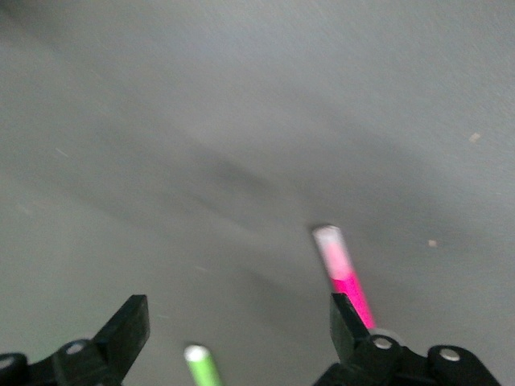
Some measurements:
Measured from the fingertips, the pink marker @ x=344, y=272 is 9cm away.
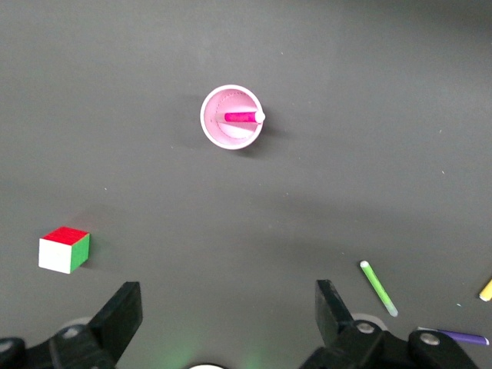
Measured from the fingertips, the pink marker @ x=244, y=118 is 32cm away.
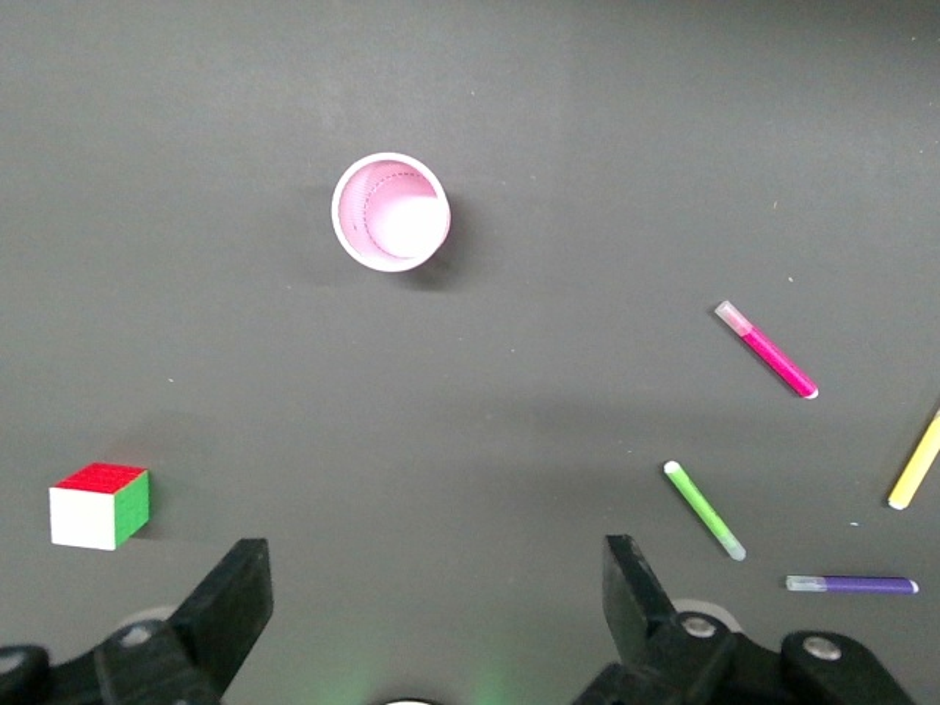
Measured from the fingertips, the pale pink cup @ x=389, y=215 is 42cm away.
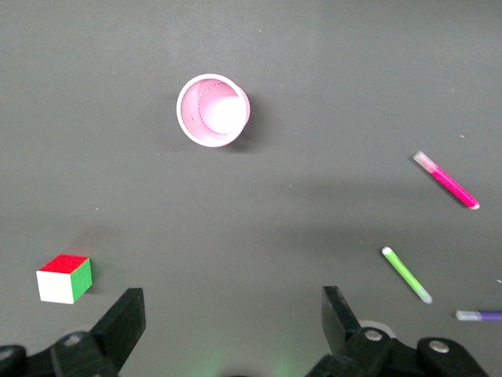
Measured from the fingertips, the pink cup @ x=212, y=111 is 37cm away.
